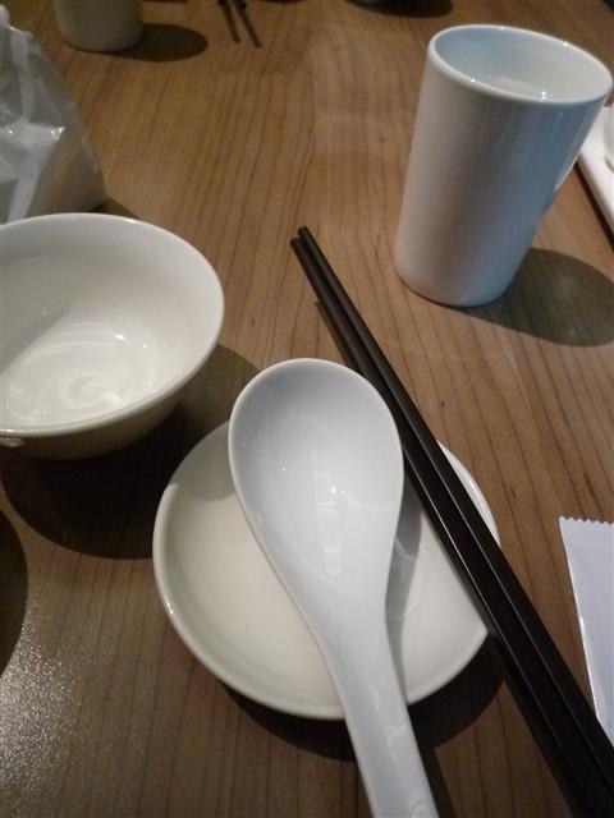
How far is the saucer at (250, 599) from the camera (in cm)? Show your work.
Edges: (159, 595), (469, 595)
Physical size ≈ 9.9 cm
Size in the image = 469 − 159 = 310 px
Focal length ≈ 590 px
Distance = focal length × physical size / size in the image = 590 × 9.9 / 310 = 18.8 cm
